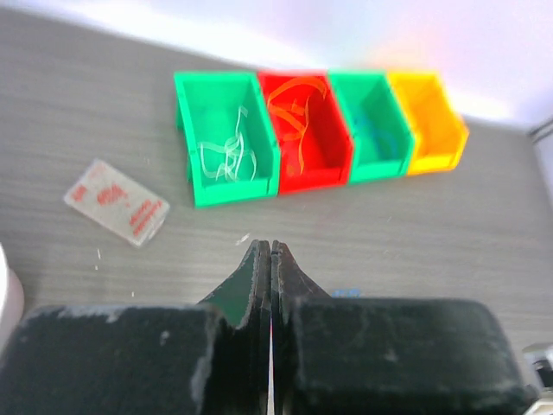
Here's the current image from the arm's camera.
[INFO] real distance pixel (316, 147) to pixel (503, 159): 0.443 m
[INFO] estimated depth of pixel (187, 160): 0.504 m
[INFO] closer: pixel (503, 159) or pixel (168, 15): pixel (168, 15)
[INFO] pixel (115, 73) to pixel (168, 15) straight line: 0.137 m
